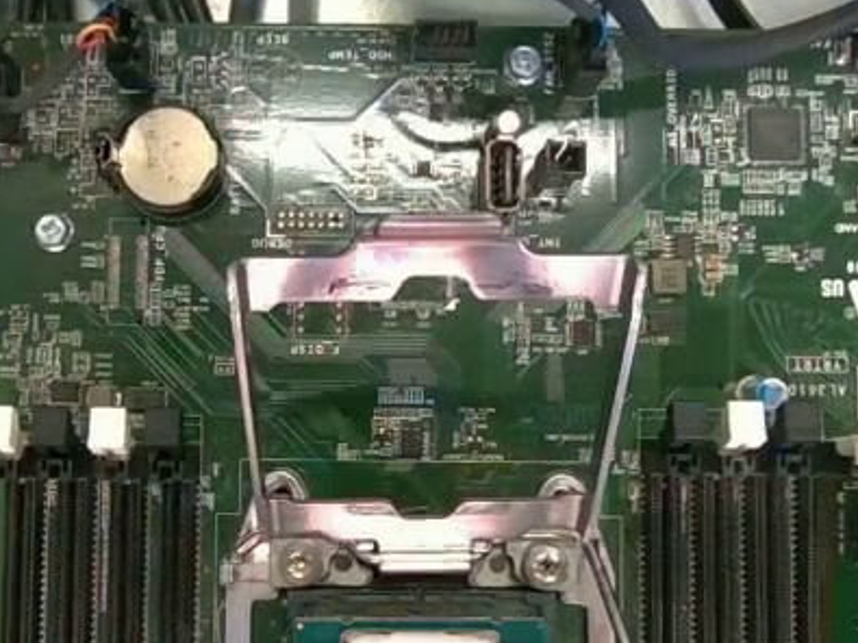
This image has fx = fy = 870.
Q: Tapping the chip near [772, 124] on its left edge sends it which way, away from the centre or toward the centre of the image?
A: Away from the centre.
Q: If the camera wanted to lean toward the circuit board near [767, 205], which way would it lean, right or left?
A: Right.
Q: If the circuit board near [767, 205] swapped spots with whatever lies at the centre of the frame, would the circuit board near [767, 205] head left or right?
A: Left.
